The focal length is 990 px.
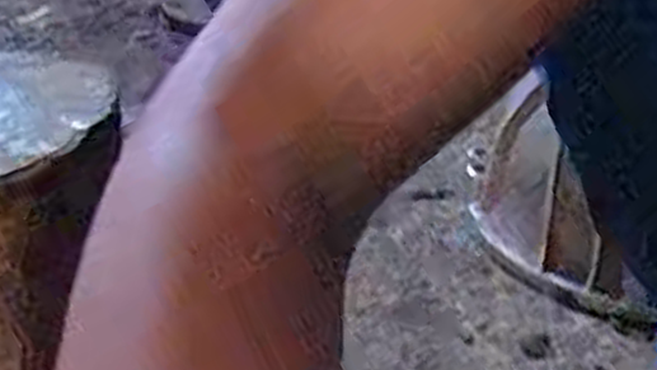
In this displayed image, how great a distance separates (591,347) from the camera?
62.3 centimetres

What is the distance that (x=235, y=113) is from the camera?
286 millimetres

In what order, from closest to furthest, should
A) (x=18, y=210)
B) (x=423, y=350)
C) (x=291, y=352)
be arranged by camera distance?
(x=291, y=352)
(x=18, y=210)
(x=423, y=350)

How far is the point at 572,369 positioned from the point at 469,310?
0.288 ft

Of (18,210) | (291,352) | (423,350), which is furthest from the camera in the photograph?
(423,350)

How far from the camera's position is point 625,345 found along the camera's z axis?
62.2cm

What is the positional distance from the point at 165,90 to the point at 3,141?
0.18 metres

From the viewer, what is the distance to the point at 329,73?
28.0 cm

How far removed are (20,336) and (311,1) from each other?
0.25 m

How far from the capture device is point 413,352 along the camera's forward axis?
625 mm

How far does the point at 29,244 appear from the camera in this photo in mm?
437

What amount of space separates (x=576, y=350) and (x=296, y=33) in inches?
16.23

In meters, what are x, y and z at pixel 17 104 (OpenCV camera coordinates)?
(-0.151, -0.039, 0.492)

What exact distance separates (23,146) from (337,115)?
21.7cm

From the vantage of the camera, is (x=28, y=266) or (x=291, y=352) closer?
(x=291, y=352)

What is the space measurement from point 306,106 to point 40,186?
187mm

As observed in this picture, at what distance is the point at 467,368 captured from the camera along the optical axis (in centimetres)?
61.2

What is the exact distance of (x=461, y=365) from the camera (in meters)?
0.61

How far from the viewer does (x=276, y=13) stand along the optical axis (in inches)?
10.97

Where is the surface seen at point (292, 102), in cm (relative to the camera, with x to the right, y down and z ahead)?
(-1.0, -2.3, 28.3)

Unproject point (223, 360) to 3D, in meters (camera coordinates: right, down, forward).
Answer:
(-0.029, 0.049, 0.275)

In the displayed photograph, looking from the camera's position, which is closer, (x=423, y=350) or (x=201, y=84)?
(x=201, y=84)
